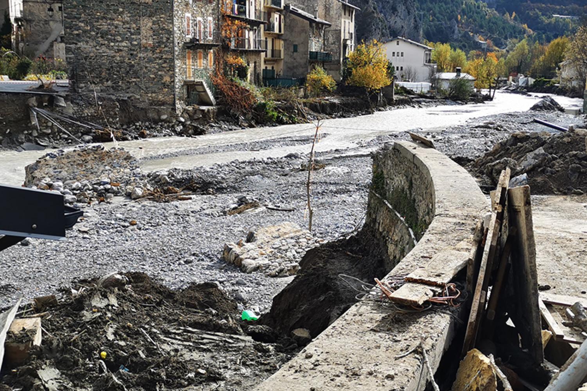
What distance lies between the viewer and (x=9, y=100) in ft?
102

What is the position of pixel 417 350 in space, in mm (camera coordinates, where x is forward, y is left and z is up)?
(3980, -762, -949)

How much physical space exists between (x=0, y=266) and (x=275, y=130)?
27914 millimetres

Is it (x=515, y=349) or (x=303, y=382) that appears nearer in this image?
(x=303, y=382)

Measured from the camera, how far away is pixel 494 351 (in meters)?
4.83

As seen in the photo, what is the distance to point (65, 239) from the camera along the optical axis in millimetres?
14641

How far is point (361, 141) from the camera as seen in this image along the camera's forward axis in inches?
1355

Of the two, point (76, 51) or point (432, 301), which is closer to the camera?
point (432, 301)

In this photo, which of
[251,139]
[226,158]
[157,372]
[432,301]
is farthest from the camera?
[251,139]

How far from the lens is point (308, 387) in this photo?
3.58 metres

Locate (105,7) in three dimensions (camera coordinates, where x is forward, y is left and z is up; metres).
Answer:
(34.69, 10.05, 10.07)

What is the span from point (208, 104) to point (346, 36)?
31892mm

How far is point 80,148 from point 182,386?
2398cm

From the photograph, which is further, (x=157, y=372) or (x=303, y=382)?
(x=157, y=372)

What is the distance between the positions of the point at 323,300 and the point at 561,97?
79.5 metres

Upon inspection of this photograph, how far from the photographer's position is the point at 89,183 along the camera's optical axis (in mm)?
21031

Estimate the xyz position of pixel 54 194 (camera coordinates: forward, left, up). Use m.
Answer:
(4.90, 1.81, 0.01)

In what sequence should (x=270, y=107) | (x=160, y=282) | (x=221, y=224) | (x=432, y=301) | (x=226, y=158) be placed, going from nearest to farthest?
(x=432, y=301)
(x=160, y=282)
(x=221, y=224)
(x=226, y=158)
(x=270, y=107)

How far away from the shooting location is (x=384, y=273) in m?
9.57

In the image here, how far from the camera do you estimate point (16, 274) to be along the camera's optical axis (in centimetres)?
1205

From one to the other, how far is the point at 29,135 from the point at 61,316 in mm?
26732

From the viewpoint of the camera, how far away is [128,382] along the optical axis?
5.98 metres

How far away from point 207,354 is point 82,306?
1.54 metres
